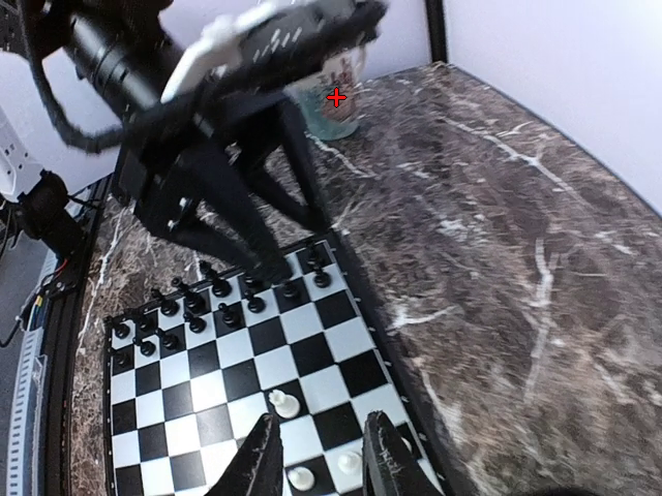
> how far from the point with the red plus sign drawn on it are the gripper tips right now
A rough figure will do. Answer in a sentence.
The point with the red plus sign drawn on it is located 44 cm from the end effector's fingertips.
